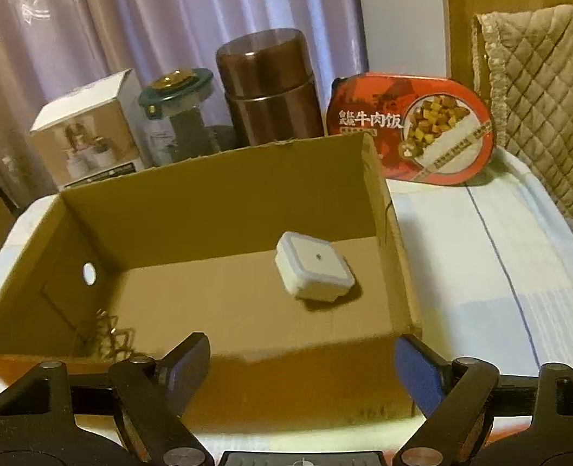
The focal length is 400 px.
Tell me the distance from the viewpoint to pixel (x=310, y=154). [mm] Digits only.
358
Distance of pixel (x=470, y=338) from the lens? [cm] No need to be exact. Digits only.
31
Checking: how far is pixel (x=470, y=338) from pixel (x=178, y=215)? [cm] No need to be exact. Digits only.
30
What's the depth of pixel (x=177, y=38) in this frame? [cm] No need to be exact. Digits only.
124
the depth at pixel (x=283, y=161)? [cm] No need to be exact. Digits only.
36
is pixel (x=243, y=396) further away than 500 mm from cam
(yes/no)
no
